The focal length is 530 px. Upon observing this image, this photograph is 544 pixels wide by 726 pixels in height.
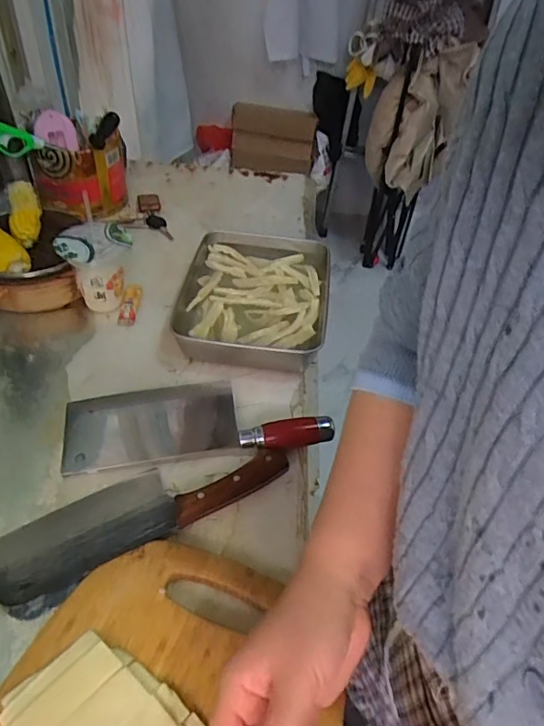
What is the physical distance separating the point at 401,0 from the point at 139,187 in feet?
3.891

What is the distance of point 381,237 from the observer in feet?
6.397

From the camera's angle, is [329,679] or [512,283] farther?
[329,679]

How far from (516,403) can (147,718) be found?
0.337 metres

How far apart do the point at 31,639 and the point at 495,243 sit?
0.454 meters

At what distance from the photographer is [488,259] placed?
23.5cm

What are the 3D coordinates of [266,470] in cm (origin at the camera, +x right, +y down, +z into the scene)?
(-0.6, 10.7, 52.8)

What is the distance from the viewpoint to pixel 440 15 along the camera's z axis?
1.559 meters

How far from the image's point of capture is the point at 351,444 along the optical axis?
1.197 feet

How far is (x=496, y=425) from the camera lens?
0.225 m

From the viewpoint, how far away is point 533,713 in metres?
0.236

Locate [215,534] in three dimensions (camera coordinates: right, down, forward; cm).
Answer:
(-5.3, 16.1, 49.9)

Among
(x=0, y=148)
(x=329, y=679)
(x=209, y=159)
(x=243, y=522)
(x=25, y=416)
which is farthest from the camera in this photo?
(x=209, y=159)

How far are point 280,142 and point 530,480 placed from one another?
1986 mm

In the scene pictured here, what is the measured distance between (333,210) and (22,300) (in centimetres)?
152.4

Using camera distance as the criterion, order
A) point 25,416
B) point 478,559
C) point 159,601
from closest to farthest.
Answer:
point 478,559
point 159,601
point 25,416

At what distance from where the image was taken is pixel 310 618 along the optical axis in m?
0.302

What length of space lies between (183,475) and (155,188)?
60.6cm

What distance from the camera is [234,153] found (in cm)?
187.8

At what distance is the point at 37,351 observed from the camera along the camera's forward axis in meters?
0.664

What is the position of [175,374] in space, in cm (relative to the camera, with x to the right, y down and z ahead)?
(-11.8, 1.4, 64.5)

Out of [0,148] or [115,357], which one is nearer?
[115,357]

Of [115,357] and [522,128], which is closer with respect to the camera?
[522,128]
